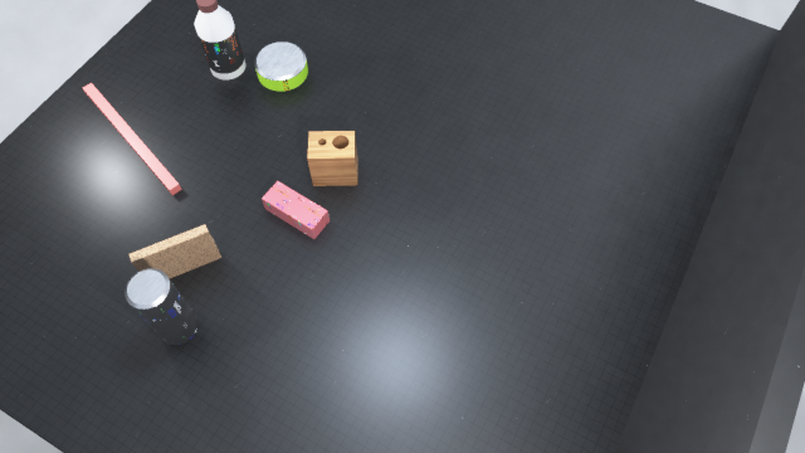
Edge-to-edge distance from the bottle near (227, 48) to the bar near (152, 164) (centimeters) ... 16.4 centimeters
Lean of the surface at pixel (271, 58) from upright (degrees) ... 90°
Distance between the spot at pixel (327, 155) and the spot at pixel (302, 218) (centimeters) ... 9.7 centimeters
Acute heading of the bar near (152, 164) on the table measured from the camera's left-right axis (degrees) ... 48°
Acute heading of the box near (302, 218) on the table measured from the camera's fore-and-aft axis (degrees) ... 56°
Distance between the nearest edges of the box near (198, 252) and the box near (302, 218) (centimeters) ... 9.1 centimeters
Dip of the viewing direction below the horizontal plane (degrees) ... 61°
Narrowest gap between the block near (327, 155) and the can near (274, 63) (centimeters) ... 14.6 centimeters
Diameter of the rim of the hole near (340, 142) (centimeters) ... 2.4 centimeters
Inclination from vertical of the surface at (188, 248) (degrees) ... 0°
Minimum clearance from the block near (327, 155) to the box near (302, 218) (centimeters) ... 3.5 centimeters
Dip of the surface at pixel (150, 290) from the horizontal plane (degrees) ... 0°
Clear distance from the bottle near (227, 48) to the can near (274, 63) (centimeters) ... 2.4 centimeters
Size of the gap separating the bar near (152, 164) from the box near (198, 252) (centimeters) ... 12.0 centimeters
